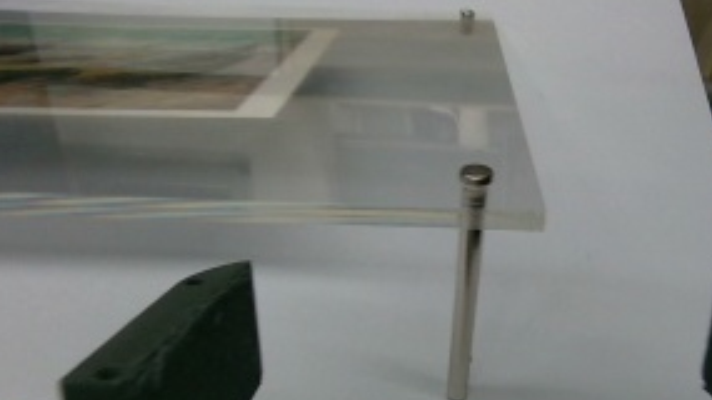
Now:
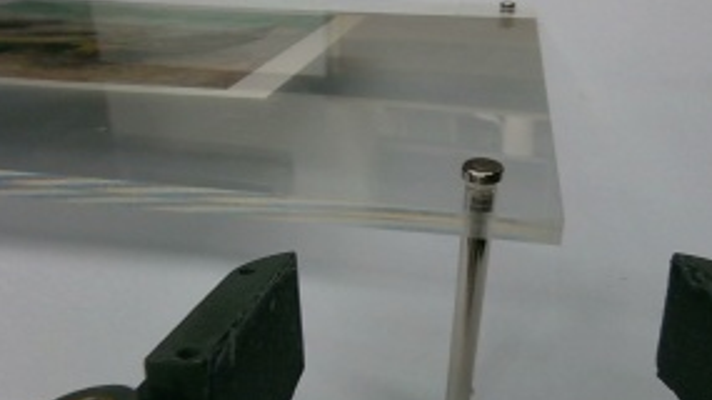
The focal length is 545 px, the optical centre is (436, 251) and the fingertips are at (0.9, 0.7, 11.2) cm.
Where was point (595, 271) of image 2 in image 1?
[567, 251]
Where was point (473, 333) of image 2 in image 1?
[471, 312]
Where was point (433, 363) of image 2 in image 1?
[429, 338]
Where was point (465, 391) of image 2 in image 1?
[465, 360]
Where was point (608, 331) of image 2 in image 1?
[582, 301]
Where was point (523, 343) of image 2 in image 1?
[509, 313]
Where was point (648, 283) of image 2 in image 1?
[611, 260]
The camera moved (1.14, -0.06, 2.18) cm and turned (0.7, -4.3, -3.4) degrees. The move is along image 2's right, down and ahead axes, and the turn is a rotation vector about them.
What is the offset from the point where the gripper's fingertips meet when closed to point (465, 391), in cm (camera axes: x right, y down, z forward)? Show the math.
Same point in image 1: (465, 360)
Lens distortion: small
Corrected for the turn = (465, 360) rotated by (-0.7, 4.3, 3.4) degrees = (500, 370)
Shift in x = 500 - 465 = 35 px
Pixels from centre = 500 - 436 = 64 px
Depth = (focal length · move right - pixels from centre · move ahead) / shift = (545 · 1.14 - 64 · 2.18) / 35 = (621.3 - 139.52) / 35 = 481.78 / 35 = 13.8 cm
Right of the camera = (x - centre x) · depth / focal length = (465 - 436) · 13.8 / 545 = 0.7 cm
Down from the camera = (y - centre y) · depth / focal length = (391 - 251) · 13.8 / 545 = 3.5 cm
Offset = (right, down, depth) - fingertips = (0.7, 3.5, 13.8) - (0.9, 0.7, 11.2) = (-0.2, 2.8, 2.6) cm
Between the fingers? no
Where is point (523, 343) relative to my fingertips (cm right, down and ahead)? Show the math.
Same point in image 1: (509, 313)
Lens distortion: small
Corrected for the turn = (509, 313) rotated by (-0.7, 4.3, 3.4) degrees = (547, 326)
Shift in x = 547 - 523 = 24 px
Pixels from centre = 547 - 436 = 111 px
Depth = (focal length · move right - pixels from centre · move ahead) / shift = (545 · 1.14 - 111 · 2.18) / 24 = (621.3 - 241.98) / 24 = 379.32 / 24 = 15.8 cm
Right of the camera = (x - centre x) · depth / focal length = (523 - 436) · 15.8 / 545 = 2.5 cm
Down from the camera = (y - centre y) · depth / focal length = (343 - 251) · 15.8 / 545 = 2.7 cm
Offset = (right, down, depth) - fingertips = (2.5, 2.7, 15.8) - (0.9, 0.7, 11.2) = (1.6, 2.0, 4.6) cm
Between the fingers? no
